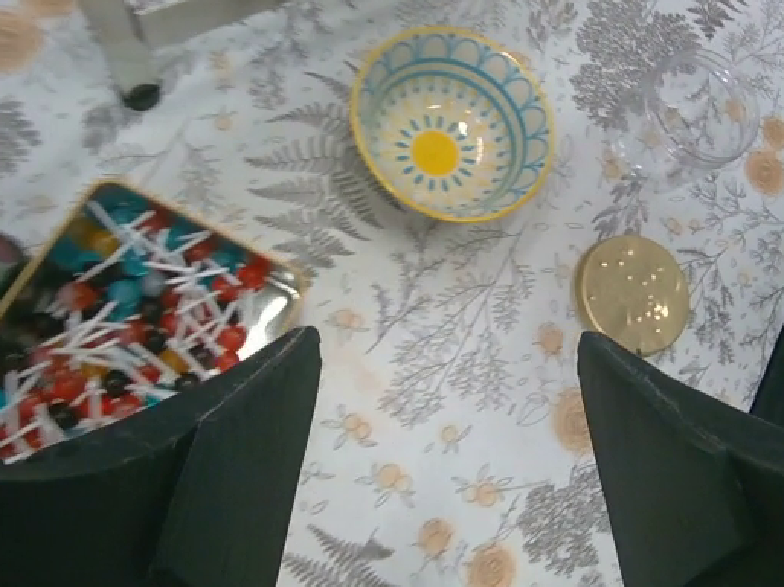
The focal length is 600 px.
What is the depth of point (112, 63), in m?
0.310
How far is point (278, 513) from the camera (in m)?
0.114
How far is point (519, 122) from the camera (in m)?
0.377
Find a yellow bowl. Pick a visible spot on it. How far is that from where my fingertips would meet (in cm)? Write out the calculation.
Where the fingertips would meet: pixel (447, 343), depth ≈ 14.9 cm
Yellow bowl: pixel (450, 116), depth ≈ 39.4 cm
Ahead = object depth - fingertip depth = 39.4 - 14.9 = 24.5 cm
Right of the fingertips ≈ 0.0 cm
Down from the fingertips ≈ -12.0 cm
Distance = √(ahead² + right² + down²) = √(24.5² + 0.0² + (-12.0)²) = 27.3 cm
